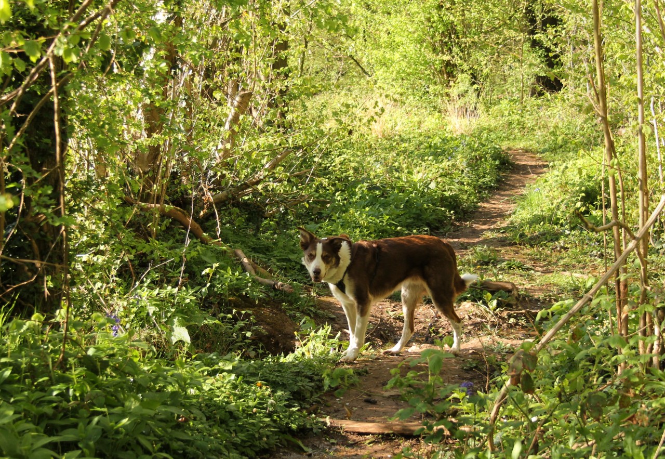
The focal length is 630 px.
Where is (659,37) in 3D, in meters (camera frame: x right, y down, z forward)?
(2.75, -1.61, 5.33)

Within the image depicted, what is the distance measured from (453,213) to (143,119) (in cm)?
655

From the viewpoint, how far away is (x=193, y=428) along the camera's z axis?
391 centimetres

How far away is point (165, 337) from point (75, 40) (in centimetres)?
343

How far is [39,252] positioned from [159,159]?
2899 mm

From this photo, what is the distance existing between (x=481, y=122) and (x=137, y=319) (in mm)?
15429

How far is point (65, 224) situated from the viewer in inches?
140

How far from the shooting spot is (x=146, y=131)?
783 cm

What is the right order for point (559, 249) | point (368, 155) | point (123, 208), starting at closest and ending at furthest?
point (123, 208)
point (559, 249)
point (368, 155)

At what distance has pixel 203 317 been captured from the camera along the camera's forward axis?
597 centimetres

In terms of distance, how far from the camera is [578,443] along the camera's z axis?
11.5ft

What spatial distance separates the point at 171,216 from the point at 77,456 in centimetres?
538

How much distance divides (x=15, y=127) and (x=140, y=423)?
7.90ft

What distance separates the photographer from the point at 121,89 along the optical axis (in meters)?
5.74

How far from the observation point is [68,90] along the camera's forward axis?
399cm

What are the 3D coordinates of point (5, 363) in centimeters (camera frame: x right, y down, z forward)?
(-179, 73, 346)

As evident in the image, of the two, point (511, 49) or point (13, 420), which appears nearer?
point (13, 420)

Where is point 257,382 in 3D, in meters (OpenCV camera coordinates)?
(-0.57, 1.18, 4.88)

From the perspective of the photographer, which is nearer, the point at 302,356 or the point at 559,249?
the point at 302,356

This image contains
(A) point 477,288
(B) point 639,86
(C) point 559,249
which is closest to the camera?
(B) point 639,86

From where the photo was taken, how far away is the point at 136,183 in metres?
5.54

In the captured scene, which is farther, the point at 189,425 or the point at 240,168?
the point at 240,168

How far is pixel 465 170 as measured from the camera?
13867mm
